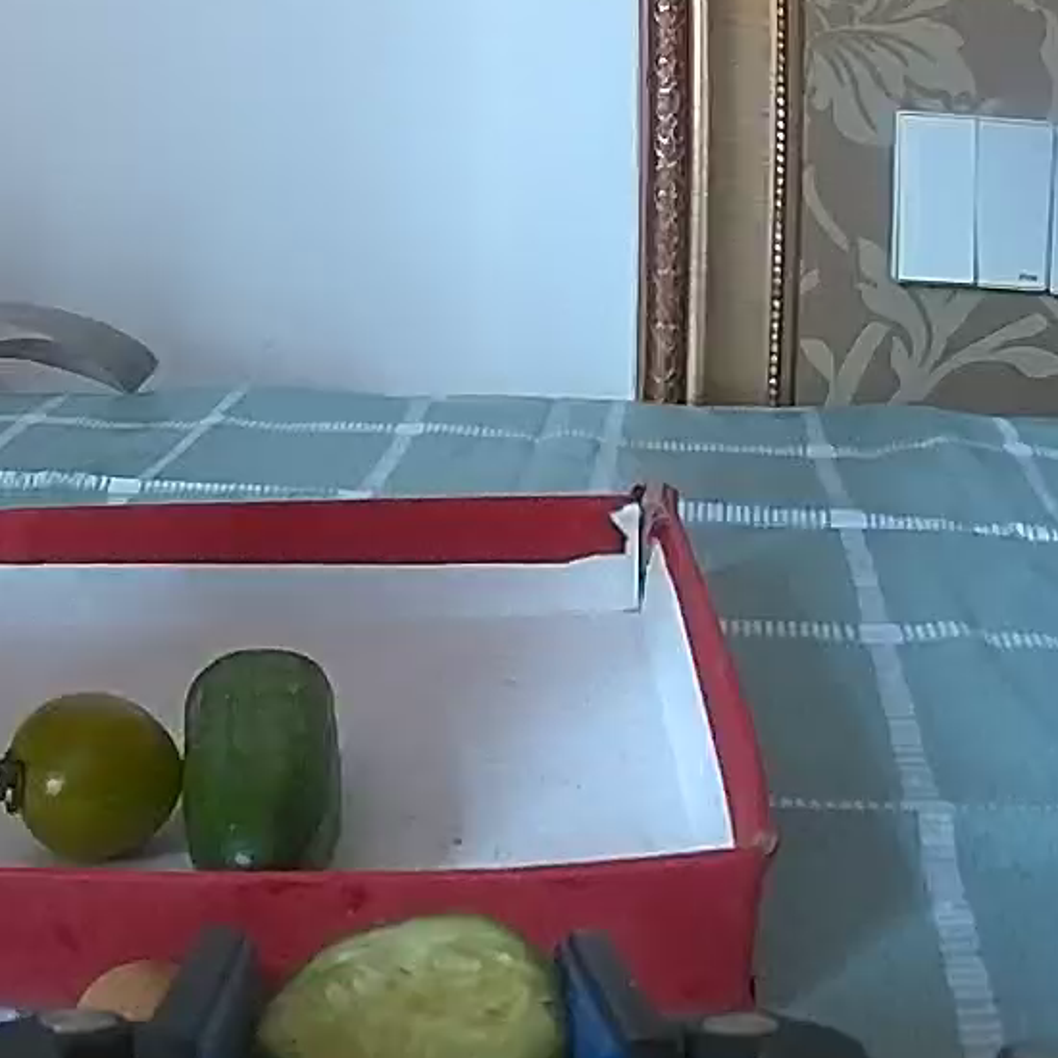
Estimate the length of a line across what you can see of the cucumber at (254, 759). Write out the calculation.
Physical span ≈ 3.2 cm
Edge pixels: (183, 759), (339, 759)
Span in the image = 339 − 183 = 156 px
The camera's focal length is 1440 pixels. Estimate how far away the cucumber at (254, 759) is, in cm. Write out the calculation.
Distance from the camera = focal length × physical span ÷ span in the image = 1440 × 3.2 ÷ 156 = 29.5 cm
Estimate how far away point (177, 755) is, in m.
0.29
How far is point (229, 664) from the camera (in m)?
0.31
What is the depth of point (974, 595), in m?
0.44
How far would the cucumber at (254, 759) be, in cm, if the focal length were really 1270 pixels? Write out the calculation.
Distance from the camera = focal length × physical span ÷ span in the image = 1270 × 3.2 ÷ 156 = 26.1 cm
